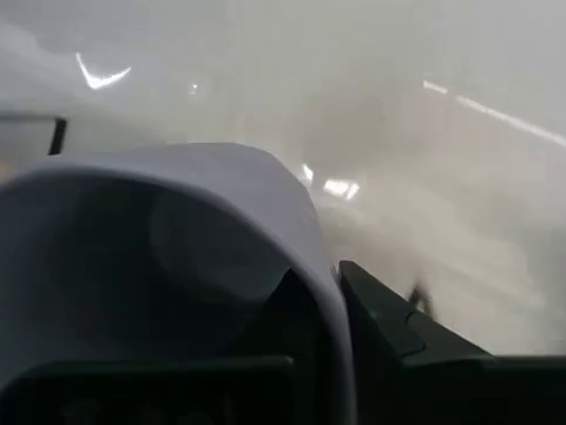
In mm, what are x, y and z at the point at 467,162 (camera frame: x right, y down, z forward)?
(163, -44, 331)

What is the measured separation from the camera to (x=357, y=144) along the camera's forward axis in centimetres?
34.9

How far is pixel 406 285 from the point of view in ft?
1.202

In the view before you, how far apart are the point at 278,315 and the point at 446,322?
344 mm

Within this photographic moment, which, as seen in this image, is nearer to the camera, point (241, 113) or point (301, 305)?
point (301, 305)

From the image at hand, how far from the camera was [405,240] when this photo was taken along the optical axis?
1.173ft

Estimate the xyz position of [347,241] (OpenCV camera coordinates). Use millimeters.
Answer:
(63, 28, 371)

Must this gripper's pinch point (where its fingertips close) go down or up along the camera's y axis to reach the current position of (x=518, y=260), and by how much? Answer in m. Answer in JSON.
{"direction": "down", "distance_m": 0.025}

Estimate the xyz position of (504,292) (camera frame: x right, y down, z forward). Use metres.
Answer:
(0.206, 0.074, 0.346)

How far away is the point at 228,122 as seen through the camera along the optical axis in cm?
37.3

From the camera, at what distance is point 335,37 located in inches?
13.15

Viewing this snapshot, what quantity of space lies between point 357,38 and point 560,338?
33.1cm

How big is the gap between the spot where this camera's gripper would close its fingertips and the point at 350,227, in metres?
0.263

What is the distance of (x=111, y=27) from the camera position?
14.91 inches

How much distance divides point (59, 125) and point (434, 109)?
380mm

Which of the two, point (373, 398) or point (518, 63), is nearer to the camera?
point (373, 398)

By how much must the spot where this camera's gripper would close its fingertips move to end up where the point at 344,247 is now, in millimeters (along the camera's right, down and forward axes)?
(45, 16, 264)

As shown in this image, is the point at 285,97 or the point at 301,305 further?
the point at 285,97

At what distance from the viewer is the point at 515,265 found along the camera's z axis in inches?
13.35

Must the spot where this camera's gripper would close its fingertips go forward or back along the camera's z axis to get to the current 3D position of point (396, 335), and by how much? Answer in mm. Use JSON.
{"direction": "back", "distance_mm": 45}

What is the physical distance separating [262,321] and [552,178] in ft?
1.131

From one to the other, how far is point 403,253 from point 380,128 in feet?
0.391

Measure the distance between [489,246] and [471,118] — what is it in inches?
4.57

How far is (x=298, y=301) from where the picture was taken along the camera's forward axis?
0.079 m

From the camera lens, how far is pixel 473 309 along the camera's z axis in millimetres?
356
